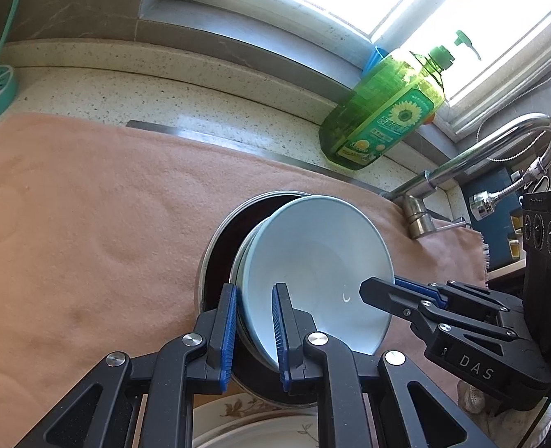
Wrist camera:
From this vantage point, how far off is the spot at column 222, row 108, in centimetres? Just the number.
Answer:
31.3
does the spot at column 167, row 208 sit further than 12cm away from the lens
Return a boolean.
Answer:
True
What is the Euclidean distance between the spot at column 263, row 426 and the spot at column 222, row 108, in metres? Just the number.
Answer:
0.350
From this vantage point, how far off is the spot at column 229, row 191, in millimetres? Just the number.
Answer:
231
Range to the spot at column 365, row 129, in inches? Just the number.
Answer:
11.8
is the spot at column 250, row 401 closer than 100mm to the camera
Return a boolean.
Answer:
False
